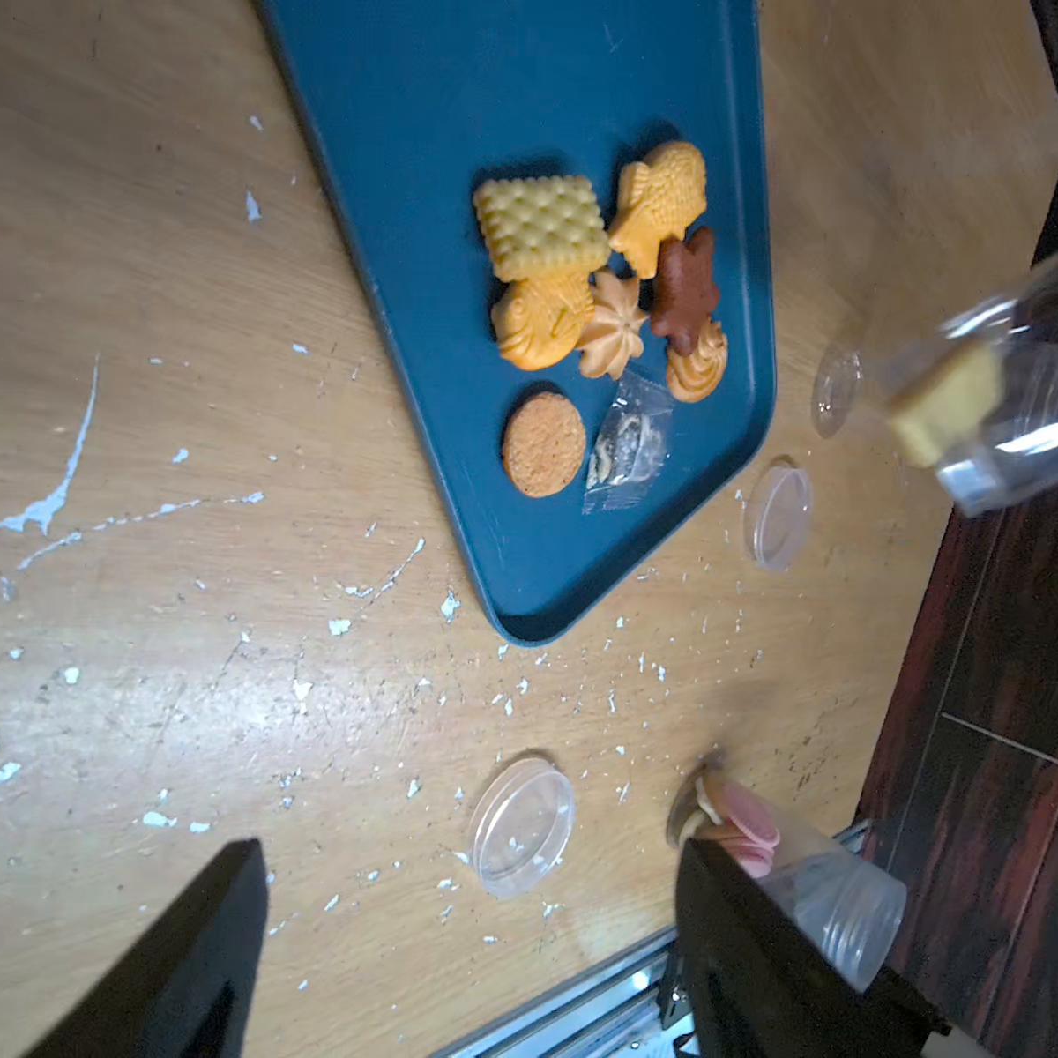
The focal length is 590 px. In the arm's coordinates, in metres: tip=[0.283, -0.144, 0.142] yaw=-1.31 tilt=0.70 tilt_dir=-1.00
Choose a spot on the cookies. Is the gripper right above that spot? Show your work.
Cookies: pixel (605, 293)
Going straight down, the gripper lands at: (211, 613)
Error right in the picture ≈ 0.165 m
Error up in the picture ≈ 0.099 m
Picture right, in the arm's axes = (cos(yaw), sin(yaw)) = (cos(-1.31), sin(-1.31)) = (0.258, -0.966)
Picture up, in the arm's axes = (-sin(yaw), cos(yaw)) = (0.966, 0.258)
Move = error right × picture right + error up × picture up = 0.165 × (0.258, -0.966) + 0.099 × (0.966, 0.258) = (0.138, -0.134) m
Goal = tip + move = (0.283, -0.144) + (0.138, -0.134) = (0.421, -0.278) m
Length of the move = √(0.138² + (-0.134)²) = 0.192 m
Lined up (within 0.02 m)? 0.192 ≥ 0.02, so no
